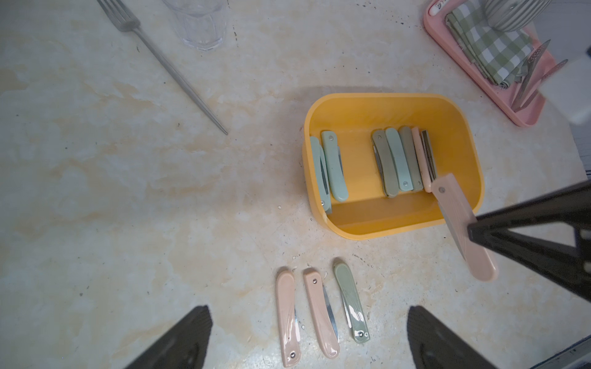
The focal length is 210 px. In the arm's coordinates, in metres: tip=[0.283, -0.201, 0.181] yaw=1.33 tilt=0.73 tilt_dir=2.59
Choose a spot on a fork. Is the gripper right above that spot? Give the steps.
Fork: pixel (120, 14)
Going straight down, the gripper lands at: (262, 264)
Offset right in the picture ≈ -0.190 m
Offset up in the picture ≈ 0.288 m
Picture right, in the arm's axes = (cos(yaw), sin(yaw)) = (cos(1.33), sin(1.33)) = (0.238, 0.971)
Picture up, in the arm's axes = (-sin(yaw), cos(yaw)) = (-0.971, 0.238)
Move = offset right × picture right + offset up × picture up = -0.190 × (0.238, 0.971) + 0.288 × (-0.971, 0.238) = (-0.325, -0.116) m
New position = tip + move = (0.283, -0.201) + (-0.325, -0.116) = (-0.042, -0.317) m
Distance to move = √((-0.325)² + (-0.116)²) = 0.345 m
Lined up (within 0.02 m)? 0.345 ≥ 0.02, so no
